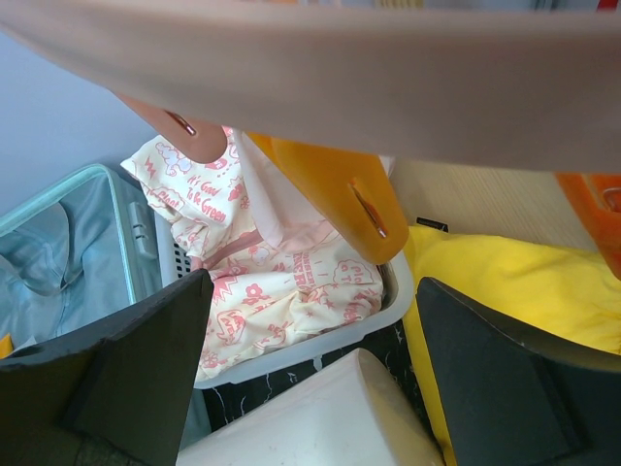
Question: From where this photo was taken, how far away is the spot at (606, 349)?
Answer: 33.7 centimeters.

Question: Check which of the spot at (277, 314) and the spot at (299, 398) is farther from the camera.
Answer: The spot at (277, 314).

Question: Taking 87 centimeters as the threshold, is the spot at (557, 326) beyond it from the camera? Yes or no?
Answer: No.

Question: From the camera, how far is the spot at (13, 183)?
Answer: 53.3 centimeters.

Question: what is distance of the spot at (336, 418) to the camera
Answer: 21.5 centimeters.

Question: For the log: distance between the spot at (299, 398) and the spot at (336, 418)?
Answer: 4.0 centimeters.

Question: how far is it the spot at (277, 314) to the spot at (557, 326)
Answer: 27.0 centimeters.

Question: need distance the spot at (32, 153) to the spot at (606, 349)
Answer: 69.0 centimeters.

